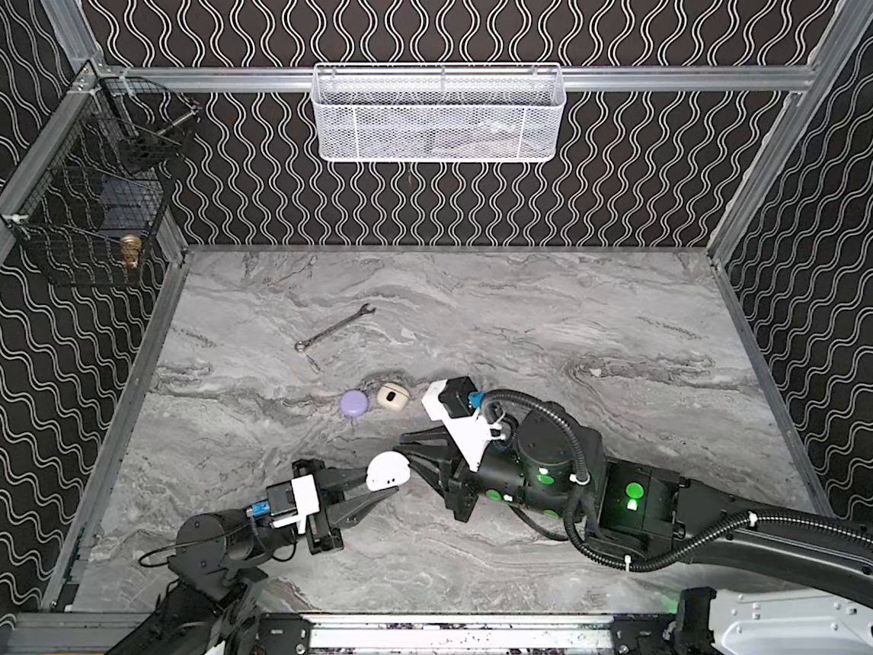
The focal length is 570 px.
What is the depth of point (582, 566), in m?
0.829
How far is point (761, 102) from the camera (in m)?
0.999
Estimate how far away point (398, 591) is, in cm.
81.0
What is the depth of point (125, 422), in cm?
102.3
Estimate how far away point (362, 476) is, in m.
0.617
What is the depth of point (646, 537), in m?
0.499
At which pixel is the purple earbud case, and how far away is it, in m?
(353, 402), 0.980 m
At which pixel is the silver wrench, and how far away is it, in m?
(298, 346), 1.069 m
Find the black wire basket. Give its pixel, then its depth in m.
(102, 203), 0.927 m
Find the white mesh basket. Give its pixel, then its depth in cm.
(451, 113), 103.6 cm
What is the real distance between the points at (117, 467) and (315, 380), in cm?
35.0
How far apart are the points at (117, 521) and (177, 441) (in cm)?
14.4
